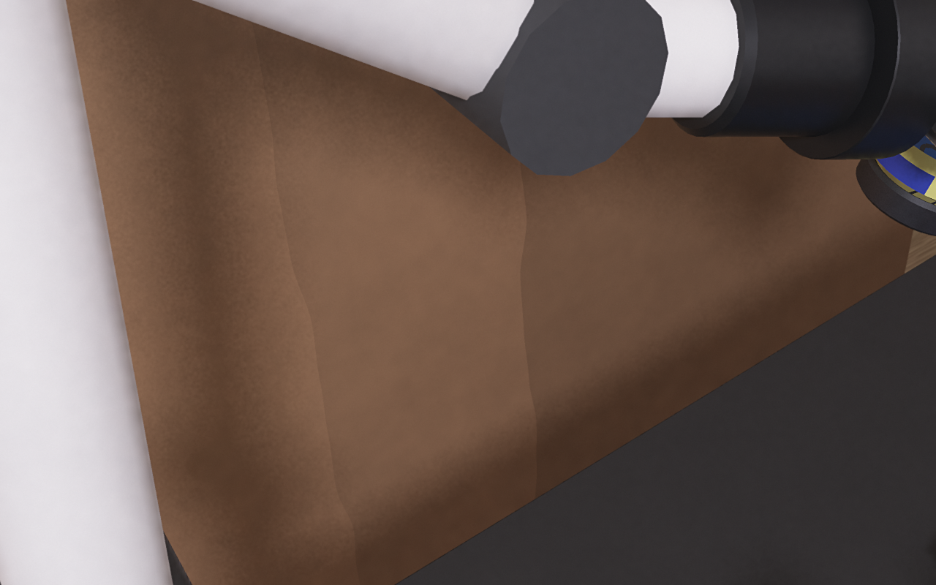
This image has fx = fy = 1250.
the depth at the point at 176,257? I need it in cm.
76.6 centimeters

Guess how far the point at 162,564 is from the lens. I need it in cm.
39.8 centimeters

Please identify which of the point at 18,208 and the point at 340,43 is nearest the camera.
The point at 18,208

